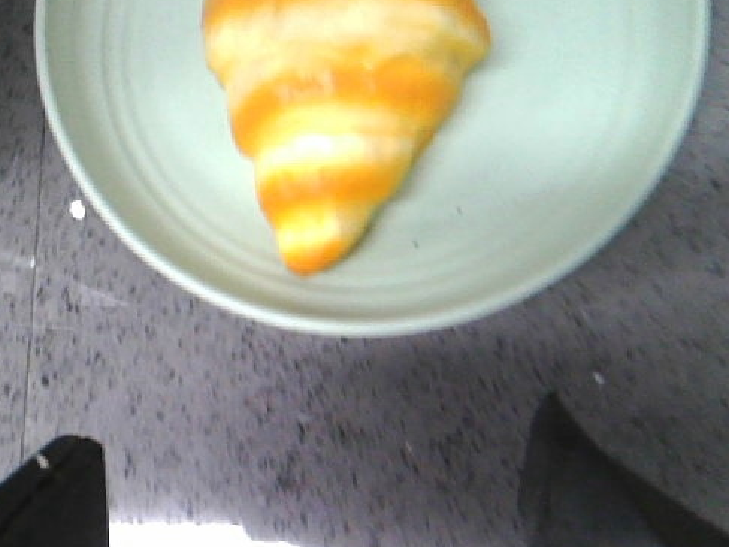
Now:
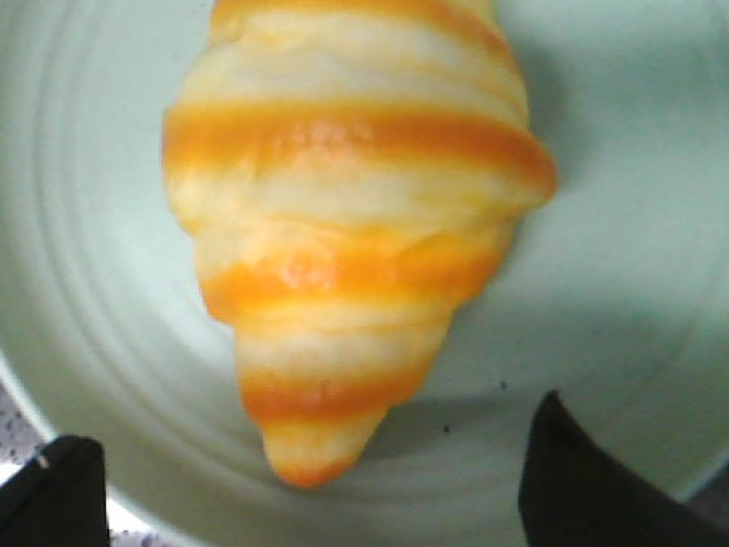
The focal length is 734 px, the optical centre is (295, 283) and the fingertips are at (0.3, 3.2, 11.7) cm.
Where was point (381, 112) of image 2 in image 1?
out of view
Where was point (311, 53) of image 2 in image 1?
out of view
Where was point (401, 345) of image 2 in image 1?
[379, 146]
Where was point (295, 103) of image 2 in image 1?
out of view
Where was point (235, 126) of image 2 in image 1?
out of view
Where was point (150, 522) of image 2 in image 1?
[191, 286]
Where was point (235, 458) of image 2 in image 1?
[253, 265]
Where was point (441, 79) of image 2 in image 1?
out of view
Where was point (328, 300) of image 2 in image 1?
[325, 103]
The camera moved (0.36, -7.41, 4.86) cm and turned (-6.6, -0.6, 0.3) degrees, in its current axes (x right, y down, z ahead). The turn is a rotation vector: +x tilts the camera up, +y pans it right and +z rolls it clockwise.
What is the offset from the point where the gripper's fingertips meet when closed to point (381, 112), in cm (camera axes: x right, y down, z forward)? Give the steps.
Match in image 1: out of view, so can't triangulate
Depth: about 13.5 cm
Right of the camera = (x - centre x) * depth / focal length = (381 - 295) * 13.5 / 734 = 1.6 cm
Down from the camera = (y - centre y) * depth / focal length = (112 - 283) * 13.5 / 734 = -3.1 cm
From the fingertips = (right, down, depth) - fingertips = (1.6, -3.1, 13.5) - (0.3, 3.2, 11.7) = (1.3, -6.3, 1.8) cm
If I closed now, would that point be between the fingertips? no
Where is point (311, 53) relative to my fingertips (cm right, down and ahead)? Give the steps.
Match in image 1: out of view, so can't triangulate
Depth: about 14.0 cm
Right of the camera = (x - centre x) * depth / focal length = (311 - 295) * 14.0 / 734 = 0.3 cm
Down from the camera = (y - centre y) * depth / focal length = (53 - 283) * 14.0 / 734 = -4.4 cm
From the fingertips = (right, down, depth) - fingertips = (0.3, -4.4, 14.0) - (0.3, 3.2, 11.7) = (0.0, -7.6, 2.3) cm
If I closed now, would that point be between the fingertips? no
